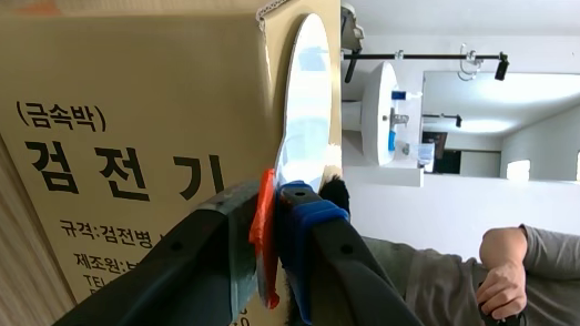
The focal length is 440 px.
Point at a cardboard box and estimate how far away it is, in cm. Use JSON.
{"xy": [134, 85], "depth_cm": 12.1}
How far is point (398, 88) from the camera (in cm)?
231.3
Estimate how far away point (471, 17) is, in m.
1.971
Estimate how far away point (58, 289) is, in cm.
18.8
